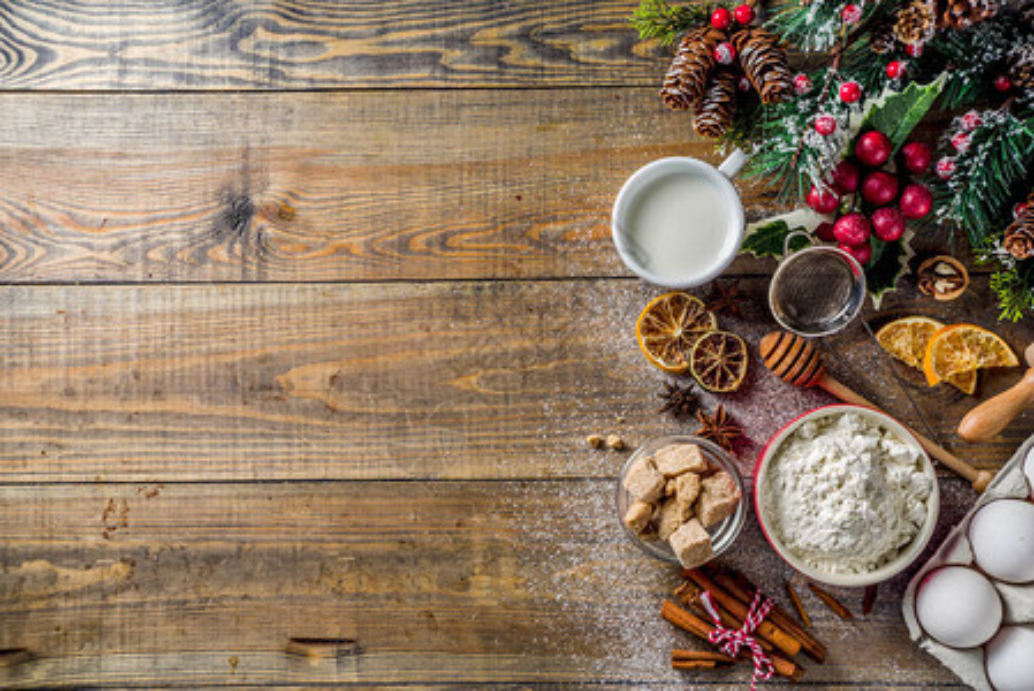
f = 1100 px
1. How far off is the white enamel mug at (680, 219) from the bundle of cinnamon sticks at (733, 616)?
8.9 in
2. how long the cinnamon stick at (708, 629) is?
3.5 in
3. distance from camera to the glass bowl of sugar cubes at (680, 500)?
23.6 in
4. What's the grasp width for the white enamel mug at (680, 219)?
2.9 in
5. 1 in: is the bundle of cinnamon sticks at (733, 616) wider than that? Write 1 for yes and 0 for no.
1
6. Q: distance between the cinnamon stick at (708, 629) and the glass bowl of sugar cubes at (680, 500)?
3.2 in
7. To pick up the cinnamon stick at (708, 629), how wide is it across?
0.4 in
